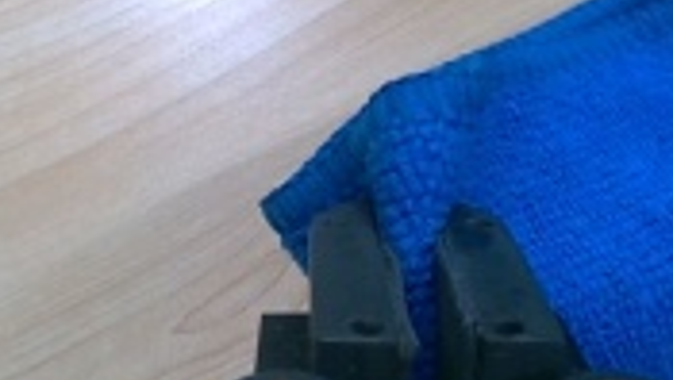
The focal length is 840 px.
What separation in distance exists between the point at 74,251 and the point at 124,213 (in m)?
0.017

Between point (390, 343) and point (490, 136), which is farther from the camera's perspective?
point (490, 136)

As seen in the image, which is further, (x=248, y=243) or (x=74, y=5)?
(x=74, y=5)

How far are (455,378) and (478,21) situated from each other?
22.5 cm

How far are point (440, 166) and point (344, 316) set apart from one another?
1.24 inches

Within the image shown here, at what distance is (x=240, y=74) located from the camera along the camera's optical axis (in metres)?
0.259

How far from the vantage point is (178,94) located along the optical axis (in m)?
0.251

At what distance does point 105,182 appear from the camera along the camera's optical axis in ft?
0.742

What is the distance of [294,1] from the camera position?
0.936 feet

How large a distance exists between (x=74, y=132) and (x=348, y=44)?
92 mm

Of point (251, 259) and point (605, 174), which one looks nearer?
point (605, 174)

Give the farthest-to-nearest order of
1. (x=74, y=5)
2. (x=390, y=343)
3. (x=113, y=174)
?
(x=74, y=5) → (x=113, y=174) → (x=390, y=343)

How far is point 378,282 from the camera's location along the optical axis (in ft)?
0.287

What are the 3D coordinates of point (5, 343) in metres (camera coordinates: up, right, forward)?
(-0.036, -0.078, 0.192)

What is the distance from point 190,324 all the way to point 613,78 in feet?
0.392

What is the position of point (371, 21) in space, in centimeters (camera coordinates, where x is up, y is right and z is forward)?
(5.7, 1.1, 28.4)

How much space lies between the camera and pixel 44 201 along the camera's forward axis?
0.722 feet

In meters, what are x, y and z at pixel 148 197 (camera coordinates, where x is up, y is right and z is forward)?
(-0.002, -0.051, 0.225)

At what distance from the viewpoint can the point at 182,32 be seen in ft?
0.884

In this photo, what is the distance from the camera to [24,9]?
26.8cm

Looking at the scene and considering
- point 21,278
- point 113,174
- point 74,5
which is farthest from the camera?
point 74,5

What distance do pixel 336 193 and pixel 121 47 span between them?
6.56 inches

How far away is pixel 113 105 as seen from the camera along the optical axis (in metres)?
0.245
